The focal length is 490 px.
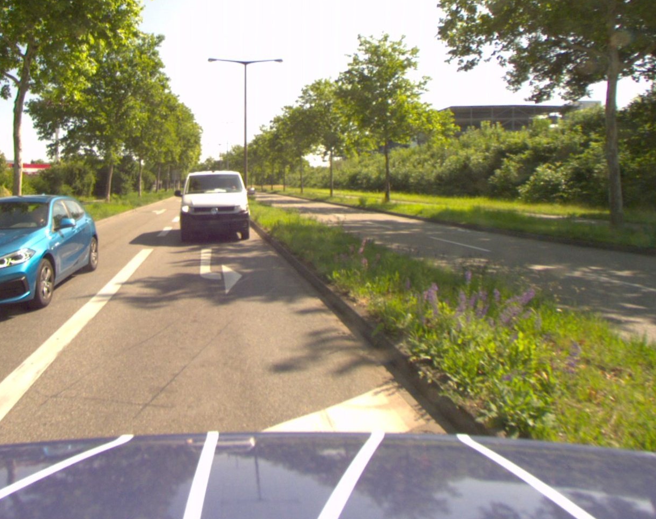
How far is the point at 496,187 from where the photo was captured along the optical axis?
41.4 meters

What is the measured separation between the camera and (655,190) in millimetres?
29955

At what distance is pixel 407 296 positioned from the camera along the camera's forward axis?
247 inches

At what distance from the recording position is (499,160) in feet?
147

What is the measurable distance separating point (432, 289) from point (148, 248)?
7608 mm

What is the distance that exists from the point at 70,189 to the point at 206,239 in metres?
35.3

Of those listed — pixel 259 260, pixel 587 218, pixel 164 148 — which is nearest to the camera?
pixel 259 260

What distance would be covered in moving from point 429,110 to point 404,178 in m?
26.2

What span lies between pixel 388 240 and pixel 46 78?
12.5m

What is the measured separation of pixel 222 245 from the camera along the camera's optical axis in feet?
41.3

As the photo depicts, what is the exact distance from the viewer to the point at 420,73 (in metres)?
32.8

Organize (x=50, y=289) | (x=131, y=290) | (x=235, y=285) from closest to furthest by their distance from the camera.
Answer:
(x=50, y=289)
(x=131, y=290)
(x=235, y=285)

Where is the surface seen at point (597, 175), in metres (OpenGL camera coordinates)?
(15.87, 5.44, -34.23)

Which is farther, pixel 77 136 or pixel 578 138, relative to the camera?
pixel 578 138

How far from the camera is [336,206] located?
125 feet

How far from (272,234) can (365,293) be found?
775cm

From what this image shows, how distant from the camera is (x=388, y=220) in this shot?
26593mm

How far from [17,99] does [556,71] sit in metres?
23.3

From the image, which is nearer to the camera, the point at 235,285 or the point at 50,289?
the point at 50,289

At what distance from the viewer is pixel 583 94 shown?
2298 cm

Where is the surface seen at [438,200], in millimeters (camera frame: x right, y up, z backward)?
(9029, 5293, -45719)

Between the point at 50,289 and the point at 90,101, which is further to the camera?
the point at 90,101

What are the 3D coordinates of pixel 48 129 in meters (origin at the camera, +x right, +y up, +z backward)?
(-15.52, 7.02, -23.84)
